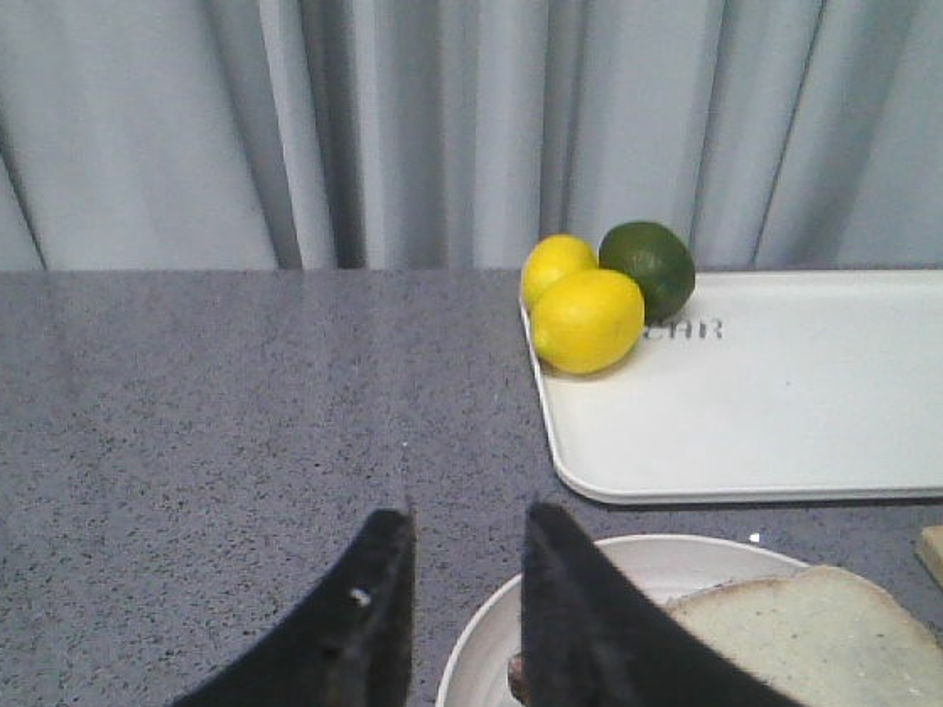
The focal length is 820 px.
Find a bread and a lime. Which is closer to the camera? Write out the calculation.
Bread: pixel (820, 633), depth ≈ 28.7 cm
Lime: pixel (643, 252), depth ≈ 57.8 cm
Depths: 28.7 < 57.8
Answer: bread
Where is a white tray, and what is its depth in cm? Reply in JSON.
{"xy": [802, 383], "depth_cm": 53.4}
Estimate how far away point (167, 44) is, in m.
0.608
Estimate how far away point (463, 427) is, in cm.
49.7
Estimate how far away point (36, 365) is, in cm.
56.9
